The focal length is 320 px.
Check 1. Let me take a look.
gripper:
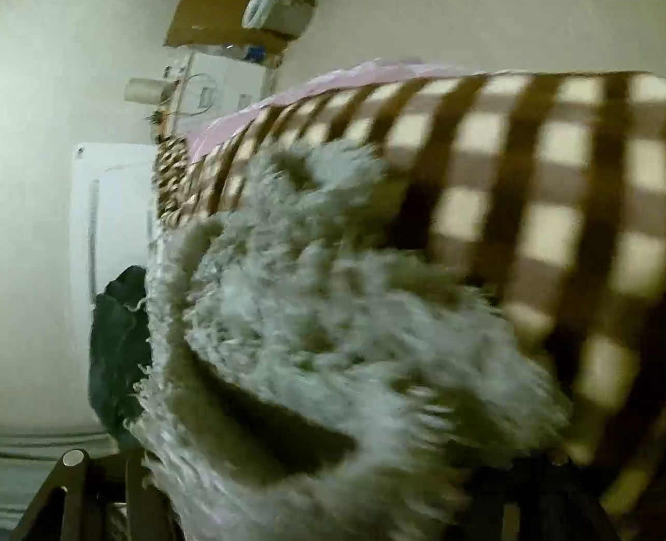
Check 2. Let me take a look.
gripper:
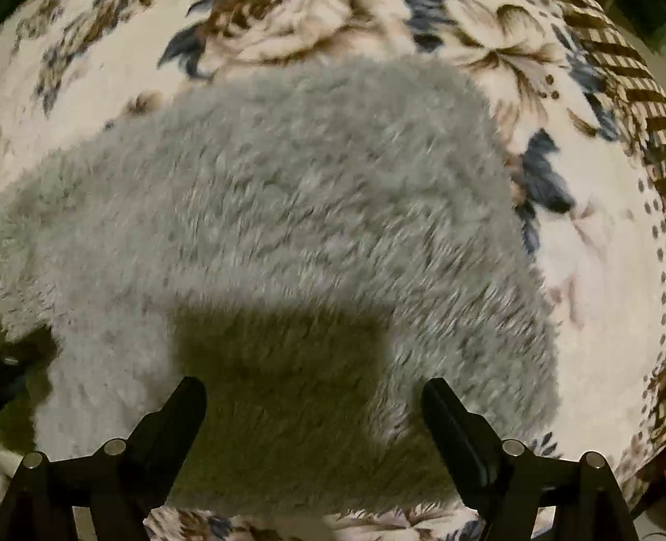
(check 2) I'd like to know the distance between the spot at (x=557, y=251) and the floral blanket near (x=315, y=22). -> 0.23 m.
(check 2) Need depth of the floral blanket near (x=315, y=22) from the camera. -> 0.19 m.
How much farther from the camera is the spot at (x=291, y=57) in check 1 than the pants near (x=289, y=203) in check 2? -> 1.05 m.
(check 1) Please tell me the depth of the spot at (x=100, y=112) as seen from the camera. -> 1.17 m.
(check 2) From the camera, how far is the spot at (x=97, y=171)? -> 0.18 m.
